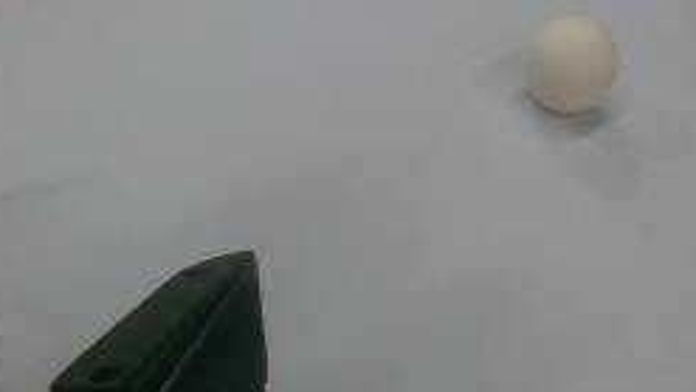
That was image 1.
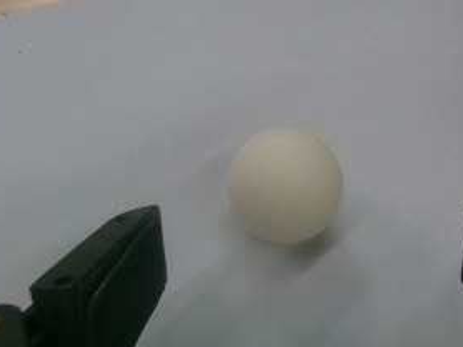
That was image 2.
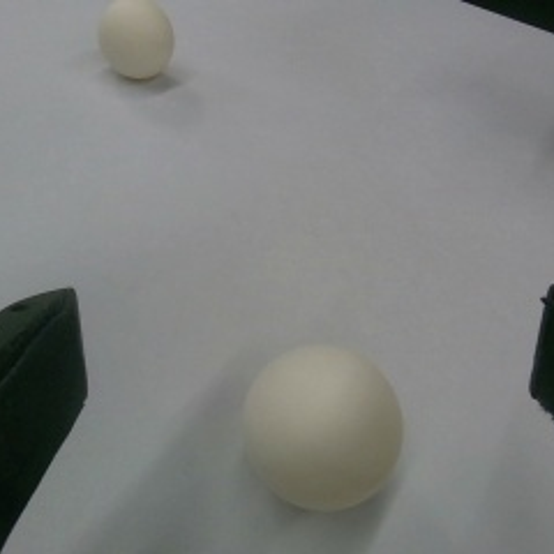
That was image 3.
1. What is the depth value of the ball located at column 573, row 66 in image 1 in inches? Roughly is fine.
10
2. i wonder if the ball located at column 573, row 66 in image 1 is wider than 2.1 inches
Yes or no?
no
